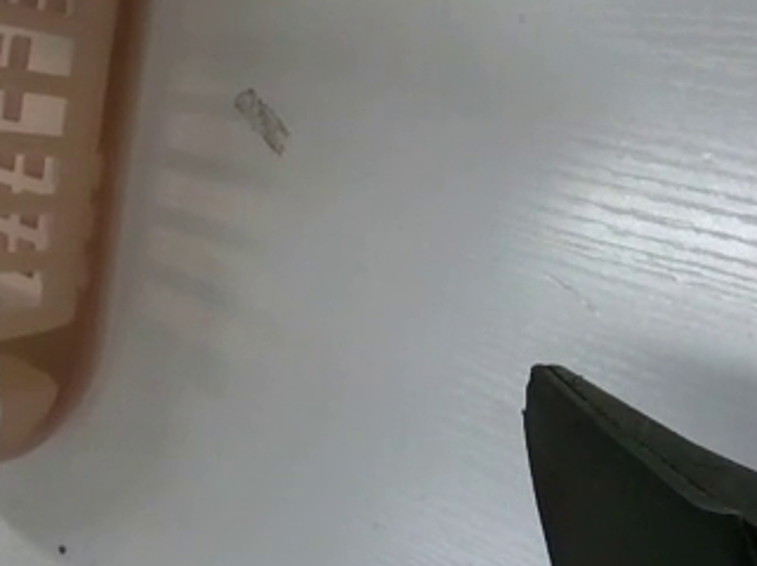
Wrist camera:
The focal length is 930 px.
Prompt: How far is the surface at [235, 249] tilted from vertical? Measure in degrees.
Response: ~90 degrees.

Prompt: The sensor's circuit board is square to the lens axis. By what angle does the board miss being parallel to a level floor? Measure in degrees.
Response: ~37 degrees.

